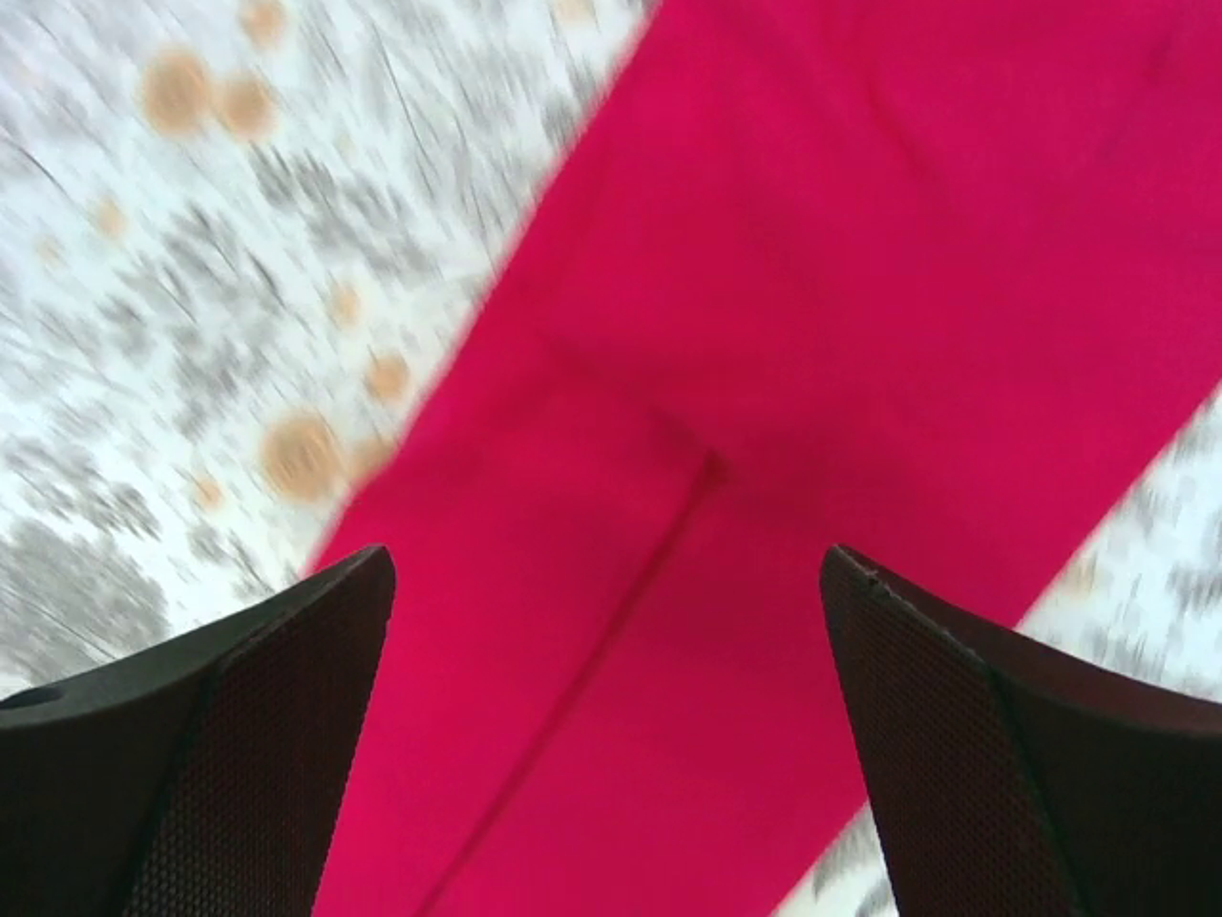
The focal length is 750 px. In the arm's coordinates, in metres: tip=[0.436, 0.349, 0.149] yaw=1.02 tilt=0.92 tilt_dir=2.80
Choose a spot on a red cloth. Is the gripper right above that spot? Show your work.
Red cloth: pixel (863, 277)
Going straight down, the gripper lands at: (702, 526)
Gap right in the image ≈ 0.057 m
Gap up in the image ≈ 0.087 m
Image right, in the arm's axes = (cos(yaw), sin(yaw)) = (cos(1.02), sin(1.02)) = (0.523, 0.852)
Image up, in the arm's axes = (-sin(yaw), cos(yaw)) = (-0.852, 0.523)
Move = gap right × image right + gap up × image up = 0.057 × (0.523, 0.852) + 0.087 × (-0.852, 0.523) = (-0.044, 0.094) m
Target = tip + move = (0.436, 0.349) + (-0.044, 0.094) = (0.392, 0.443) m
Distance to move = √((-0.044)² + 0.094²) = 0.104 m
Lined up (within 0.02 m)? 0.104 ≥ 0.02, so no
